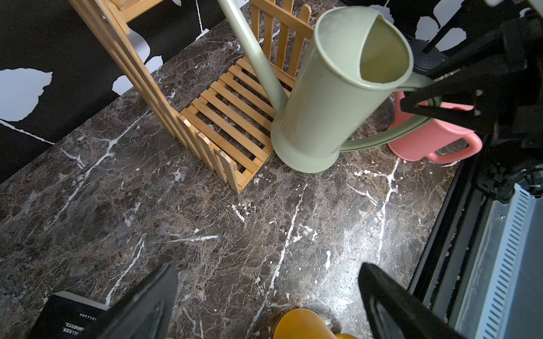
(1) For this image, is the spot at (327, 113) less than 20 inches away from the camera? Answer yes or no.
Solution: yes
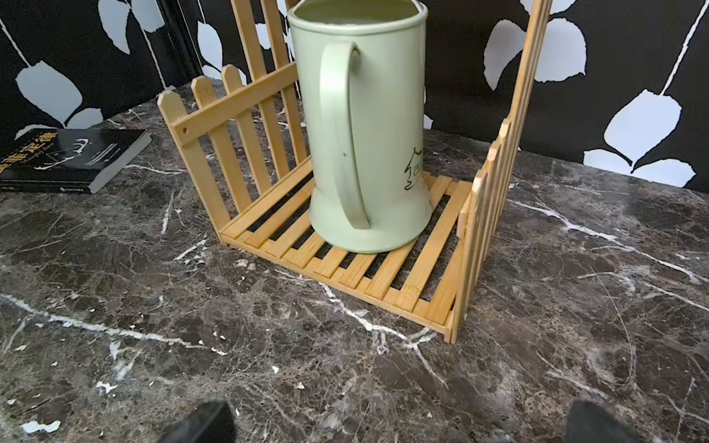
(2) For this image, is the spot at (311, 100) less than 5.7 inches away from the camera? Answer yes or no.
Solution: no
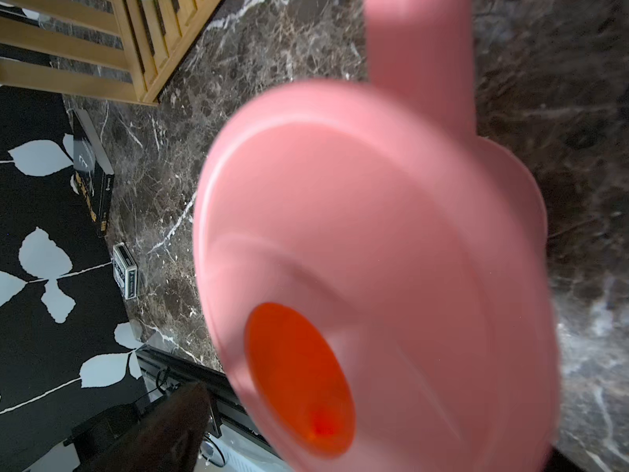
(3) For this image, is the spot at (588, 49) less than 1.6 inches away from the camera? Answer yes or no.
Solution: no
